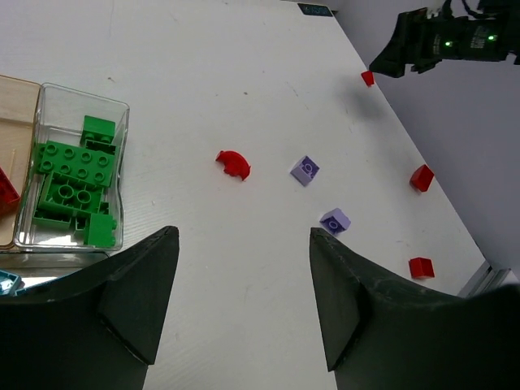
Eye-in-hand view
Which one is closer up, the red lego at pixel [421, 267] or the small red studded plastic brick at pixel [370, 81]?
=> The red lego, it seems.
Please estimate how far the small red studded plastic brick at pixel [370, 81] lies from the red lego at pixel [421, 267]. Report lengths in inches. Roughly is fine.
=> Around 17 inches.
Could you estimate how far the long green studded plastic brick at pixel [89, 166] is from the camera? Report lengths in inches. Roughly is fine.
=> The long green studded plastic brick at pixel [89, 166] sits about 12 inches away.
